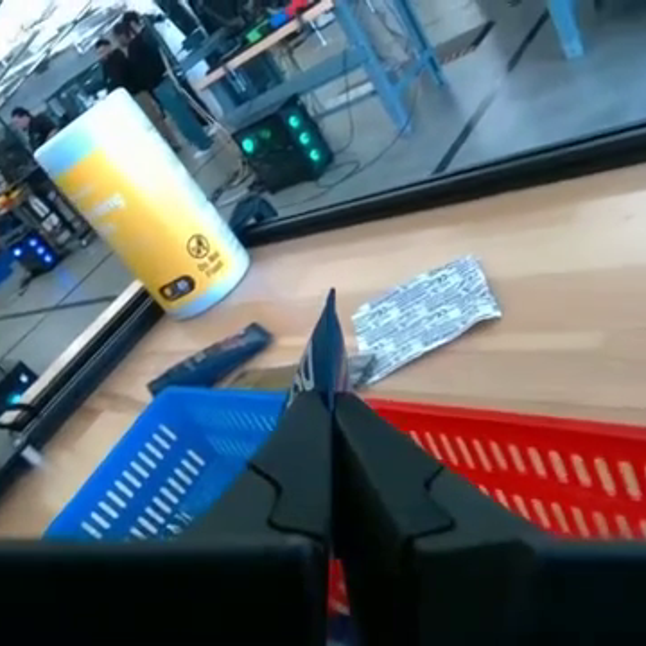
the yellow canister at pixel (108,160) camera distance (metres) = 0.516
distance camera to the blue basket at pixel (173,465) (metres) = 0.352
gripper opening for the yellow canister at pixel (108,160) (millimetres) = 102
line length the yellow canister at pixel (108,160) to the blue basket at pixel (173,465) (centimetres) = 29.5
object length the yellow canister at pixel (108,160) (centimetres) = 20.8
